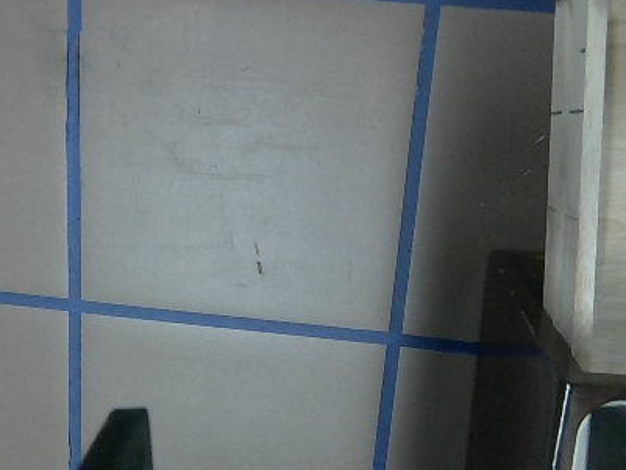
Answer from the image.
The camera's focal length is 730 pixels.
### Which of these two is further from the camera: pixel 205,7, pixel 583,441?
pixel 205,7

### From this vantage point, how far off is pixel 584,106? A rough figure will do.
approx. 317 mm

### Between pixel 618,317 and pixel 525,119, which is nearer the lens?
pixel 618,317

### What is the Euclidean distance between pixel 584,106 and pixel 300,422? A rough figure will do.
approx. 329 mm

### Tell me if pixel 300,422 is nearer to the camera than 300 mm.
no

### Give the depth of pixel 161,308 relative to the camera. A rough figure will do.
approx. 538 mm

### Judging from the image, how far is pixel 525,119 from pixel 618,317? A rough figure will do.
approx. 160 mm

